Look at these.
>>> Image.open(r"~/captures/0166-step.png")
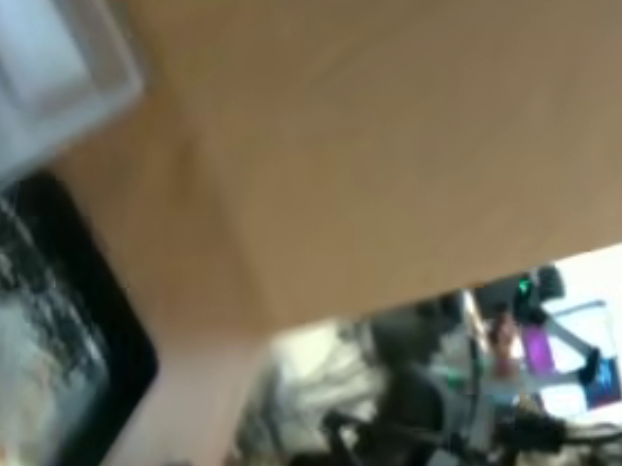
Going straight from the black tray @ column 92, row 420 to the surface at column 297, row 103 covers 449 mm.
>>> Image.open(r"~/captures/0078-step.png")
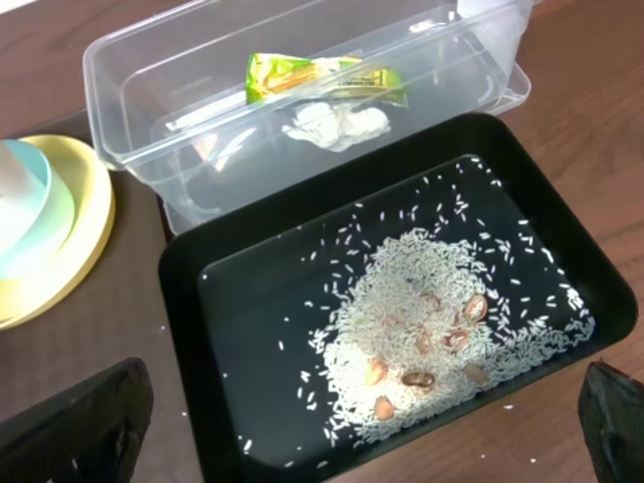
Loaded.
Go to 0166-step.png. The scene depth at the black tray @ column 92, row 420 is 576 mm.
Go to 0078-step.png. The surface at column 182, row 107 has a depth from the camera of 390 mm.
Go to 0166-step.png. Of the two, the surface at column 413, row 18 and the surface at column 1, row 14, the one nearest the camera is the surface at column 1, row 14.
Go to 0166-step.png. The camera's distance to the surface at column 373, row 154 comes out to 886 mm.
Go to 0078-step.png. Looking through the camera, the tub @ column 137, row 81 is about 351 mm away.
